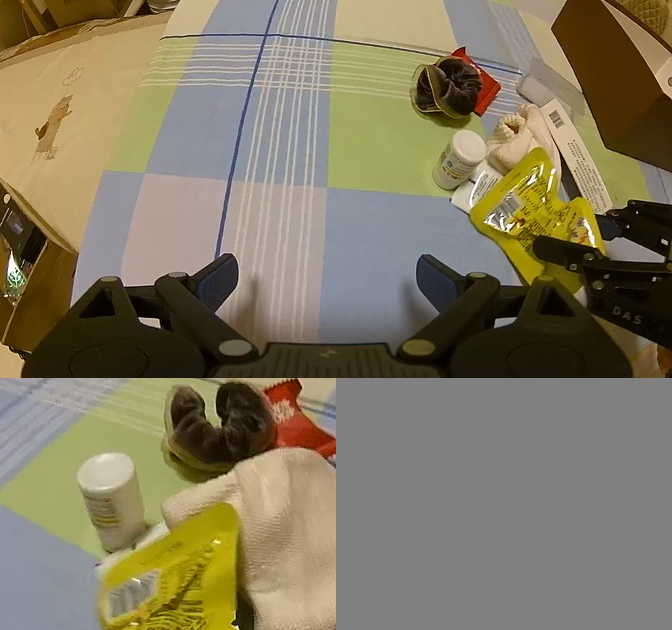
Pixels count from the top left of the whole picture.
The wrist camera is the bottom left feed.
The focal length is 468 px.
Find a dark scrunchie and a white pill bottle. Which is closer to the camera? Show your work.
Dark scrunchie: at (209, 431), depth ~ 24.5 cm
White pill bottle: at (113, 501), depth ~ 20.3 cm
Comparison: 20.3 < 24.5
Closer: white pill bottle
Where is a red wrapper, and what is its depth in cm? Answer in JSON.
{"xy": [297, 420], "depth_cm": 25.4}
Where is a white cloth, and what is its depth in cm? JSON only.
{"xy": [305, 550], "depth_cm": 18.2}
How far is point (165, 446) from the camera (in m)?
0.286
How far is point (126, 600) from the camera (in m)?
0.161
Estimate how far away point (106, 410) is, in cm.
31.9
